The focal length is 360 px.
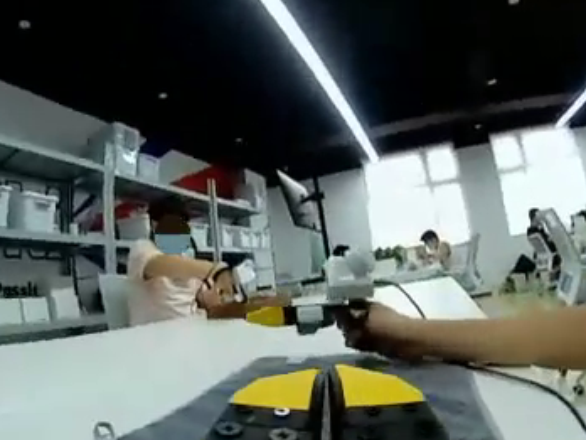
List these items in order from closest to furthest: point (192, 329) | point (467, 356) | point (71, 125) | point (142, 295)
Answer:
point (467, 356), point (192, 329), point (142, 295), point (71, 125)

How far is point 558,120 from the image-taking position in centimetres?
457.1

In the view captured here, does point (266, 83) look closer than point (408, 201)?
Yes

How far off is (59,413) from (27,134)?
307.4 centimetres

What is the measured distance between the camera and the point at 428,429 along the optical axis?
2.65 inches

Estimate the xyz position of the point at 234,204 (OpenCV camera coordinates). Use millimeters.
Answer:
(-743, -191, 4507)

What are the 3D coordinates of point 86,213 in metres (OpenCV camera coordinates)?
(-1.941, -0.052, 2.940)

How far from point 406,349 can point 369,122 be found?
4759 millimetres

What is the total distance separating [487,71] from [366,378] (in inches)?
173.69

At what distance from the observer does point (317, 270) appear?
7.456ft

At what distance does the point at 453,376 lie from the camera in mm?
339

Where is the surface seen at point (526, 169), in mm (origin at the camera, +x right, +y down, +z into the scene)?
(3817, -821, 4903)

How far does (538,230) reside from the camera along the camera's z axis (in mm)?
4078

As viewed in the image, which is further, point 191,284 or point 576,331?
point 191,284

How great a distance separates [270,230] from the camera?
5483mm

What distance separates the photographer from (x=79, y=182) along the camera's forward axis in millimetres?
2797

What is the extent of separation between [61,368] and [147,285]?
1.03 m

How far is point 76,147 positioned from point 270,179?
360.7cm

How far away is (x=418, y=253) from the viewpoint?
3.92 meters

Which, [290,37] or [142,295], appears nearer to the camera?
[142,295]

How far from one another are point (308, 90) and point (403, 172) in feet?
9.01

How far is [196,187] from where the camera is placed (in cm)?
481.7

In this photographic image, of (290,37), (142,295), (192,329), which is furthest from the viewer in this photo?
(290,37)
